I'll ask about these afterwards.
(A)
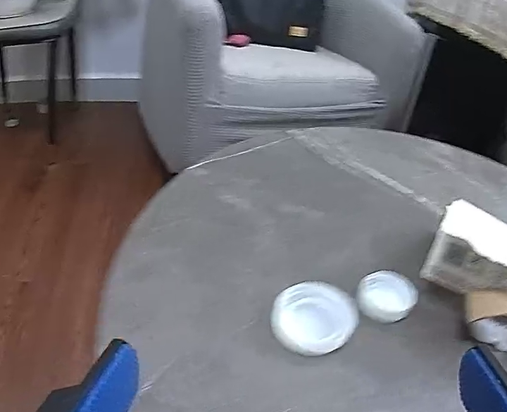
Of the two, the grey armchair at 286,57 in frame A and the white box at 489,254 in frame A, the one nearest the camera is the white box.
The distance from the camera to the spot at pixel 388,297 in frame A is 23 cm.
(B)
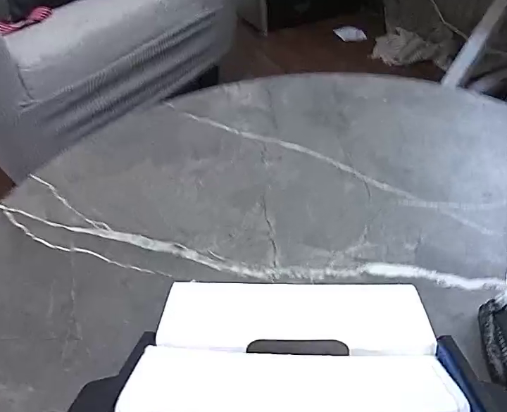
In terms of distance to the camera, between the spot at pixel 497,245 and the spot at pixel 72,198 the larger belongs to the spot at pixel 72,198.
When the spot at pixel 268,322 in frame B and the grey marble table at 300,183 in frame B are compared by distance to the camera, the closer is the spot at pixel 268,322 in frame B.
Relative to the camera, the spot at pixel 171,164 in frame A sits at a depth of 111 cm.
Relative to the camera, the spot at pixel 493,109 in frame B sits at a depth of 25 cm.
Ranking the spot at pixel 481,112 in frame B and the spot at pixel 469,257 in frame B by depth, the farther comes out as the spot at pixel 481,112 in frame B.
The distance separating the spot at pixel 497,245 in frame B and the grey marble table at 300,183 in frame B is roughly 10 cm.
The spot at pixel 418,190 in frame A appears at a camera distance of 35 cm.
